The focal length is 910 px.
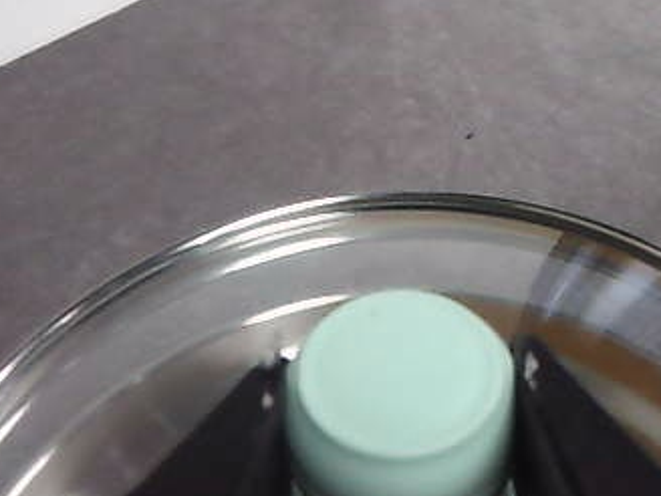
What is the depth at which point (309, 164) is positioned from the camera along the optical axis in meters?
0.49

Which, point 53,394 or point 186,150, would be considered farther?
point 186,150

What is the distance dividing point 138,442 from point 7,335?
0.27 metres

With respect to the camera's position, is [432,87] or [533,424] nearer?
[533,424]

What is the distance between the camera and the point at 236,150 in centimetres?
50.9

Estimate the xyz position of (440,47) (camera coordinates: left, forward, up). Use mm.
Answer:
(-71, 581, 130)

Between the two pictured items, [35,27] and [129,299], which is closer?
[129,299]

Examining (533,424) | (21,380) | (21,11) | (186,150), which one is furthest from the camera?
(21,11)

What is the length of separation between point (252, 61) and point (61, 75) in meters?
0.12

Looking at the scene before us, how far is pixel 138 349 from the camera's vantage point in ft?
0.58

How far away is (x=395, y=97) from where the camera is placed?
540mm

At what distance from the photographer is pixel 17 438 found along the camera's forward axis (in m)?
0.17

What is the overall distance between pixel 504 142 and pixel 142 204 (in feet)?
0.65

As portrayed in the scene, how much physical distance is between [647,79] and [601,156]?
8.6 centimetres

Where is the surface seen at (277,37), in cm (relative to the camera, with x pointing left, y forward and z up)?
(3.6, 60.2, 14.0)

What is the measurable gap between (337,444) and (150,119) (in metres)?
0.45

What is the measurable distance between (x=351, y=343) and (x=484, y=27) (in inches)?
20.35

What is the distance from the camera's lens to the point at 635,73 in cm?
54.2

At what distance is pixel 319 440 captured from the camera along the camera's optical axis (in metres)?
0.11

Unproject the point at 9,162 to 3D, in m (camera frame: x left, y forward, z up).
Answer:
(0.174, 0.514, 0.048)

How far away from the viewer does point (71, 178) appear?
0.50 metres

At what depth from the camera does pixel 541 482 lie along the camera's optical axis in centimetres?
9.4

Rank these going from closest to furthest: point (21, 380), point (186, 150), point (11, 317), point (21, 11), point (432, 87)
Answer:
point (21, 380) < point (11, 317) < point (186, 150) < point (432, 87) < point (21, 11)
